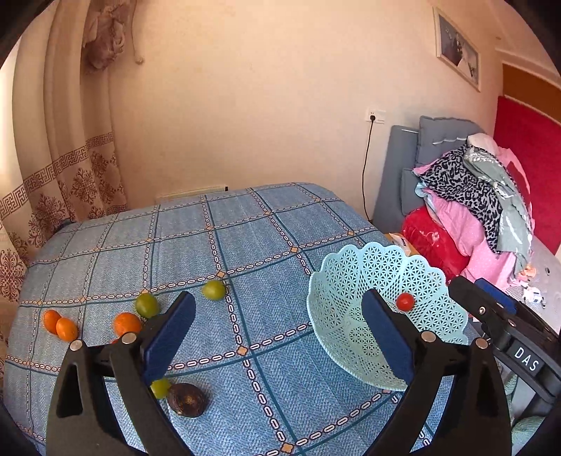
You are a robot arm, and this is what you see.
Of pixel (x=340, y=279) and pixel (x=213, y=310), pixel (x=340, y=279) is higher.
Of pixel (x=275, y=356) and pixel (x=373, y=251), pixel (x=373, y=251) is higher.
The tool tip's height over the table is 0.143 m.
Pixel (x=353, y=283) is 0.016 m above the table.
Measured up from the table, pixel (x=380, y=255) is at 0.043 m.
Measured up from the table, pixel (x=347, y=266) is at 0.035 m.
